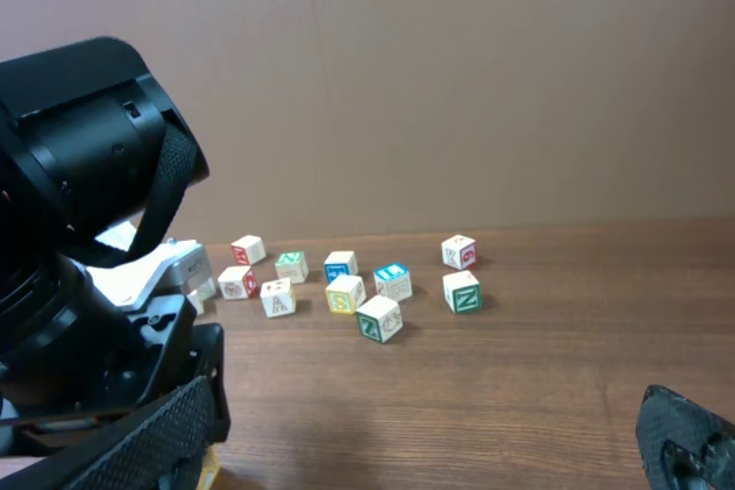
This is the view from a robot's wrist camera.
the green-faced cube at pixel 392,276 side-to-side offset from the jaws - 3.8 centimetres to the left
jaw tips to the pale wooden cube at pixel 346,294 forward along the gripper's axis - 32.7 centimetres
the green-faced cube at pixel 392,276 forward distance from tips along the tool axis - 34.5 centimetres
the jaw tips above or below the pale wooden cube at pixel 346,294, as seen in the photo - below
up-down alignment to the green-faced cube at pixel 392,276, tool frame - 15.8 centimetres down
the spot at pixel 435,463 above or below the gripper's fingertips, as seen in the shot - below
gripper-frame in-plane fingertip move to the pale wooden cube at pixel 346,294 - 8.5 centimetres to the left, 16.9 centimetres down
